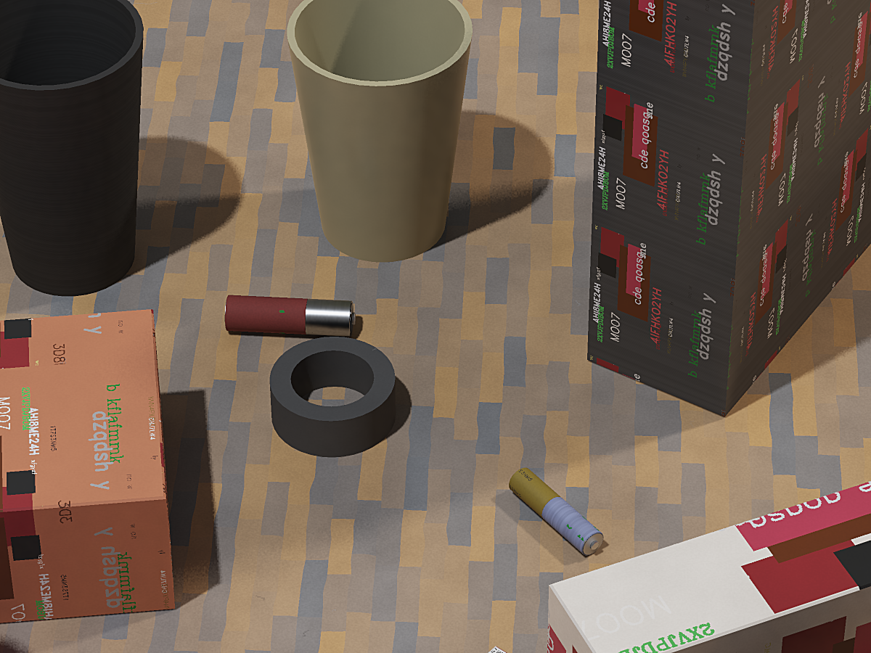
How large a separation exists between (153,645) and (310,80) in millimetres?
240

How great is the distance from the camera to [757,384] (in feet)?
4.229

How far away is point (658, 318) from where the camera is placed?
1.263 metres

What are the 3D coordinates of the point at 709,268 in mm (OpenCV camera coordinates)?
(102, -22, 1232)

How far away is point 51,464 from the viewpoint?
117.4 cm

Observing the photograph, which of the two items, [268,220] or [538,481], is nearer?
[538,481]

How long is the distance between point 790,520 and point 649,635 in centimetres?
7.7

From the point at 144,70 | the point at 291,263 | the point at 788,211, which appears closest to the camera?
the point at 788,211

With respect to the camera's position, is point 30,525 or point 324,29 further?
point 324,29

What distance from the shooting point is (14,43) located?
1.308m

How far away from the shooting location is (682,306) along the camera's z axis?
49.27 inches

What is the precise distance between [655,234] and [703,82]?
80mm

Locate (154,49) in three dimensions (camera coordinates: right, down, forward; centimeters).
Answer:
(-12.4, -12.2, 145.6)

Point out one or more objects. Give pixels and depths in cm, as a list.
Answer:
- battery (556, 511): 122.3 cm

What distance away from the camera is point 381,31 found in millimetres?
1338

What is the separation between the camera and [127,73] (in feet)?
4.152

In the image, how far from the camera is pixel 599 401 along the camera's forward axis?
1.282 meters

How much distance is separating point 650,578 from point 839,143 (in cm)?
21.3
